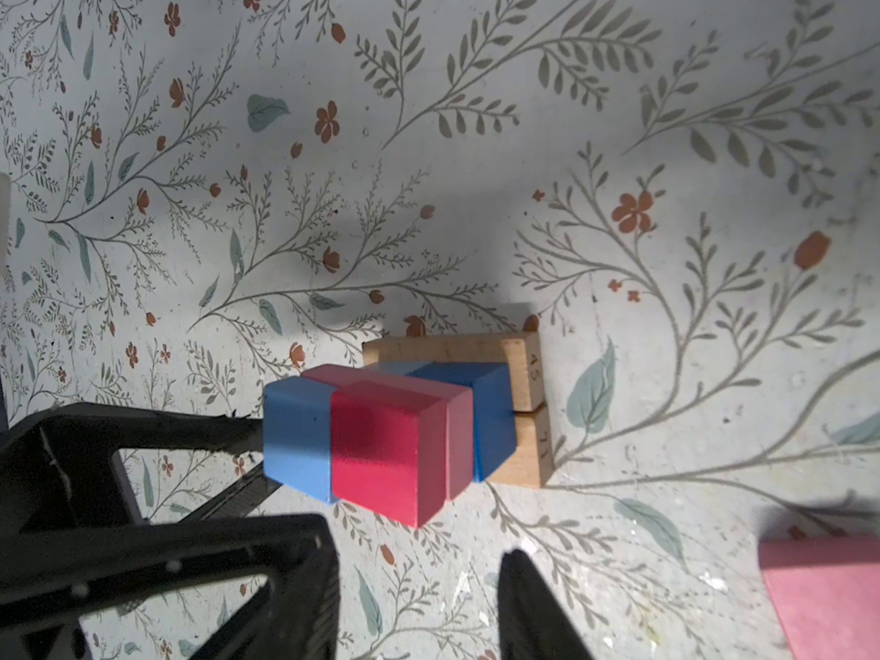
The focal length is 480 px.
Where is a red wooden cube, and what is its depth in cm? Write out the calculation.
Position in the image: (388, 422)
Endpoints: (331, 453), (445, 455)
Size in pixels = sqrt((445 - 331)^2 + (455 - 453)^2) = 114 px
Real size: about 3.3 cm
Depth = focal length * real size / size in pixels = 480 * 3.3 / 114 = 13.9 cm
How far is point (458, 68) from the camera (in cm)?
18.9
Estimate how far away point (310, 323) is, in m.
0.25
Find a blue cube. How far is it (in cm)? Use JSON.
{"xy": [293, 398], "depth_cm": 14.9}
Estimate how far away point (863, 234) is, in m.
0.13
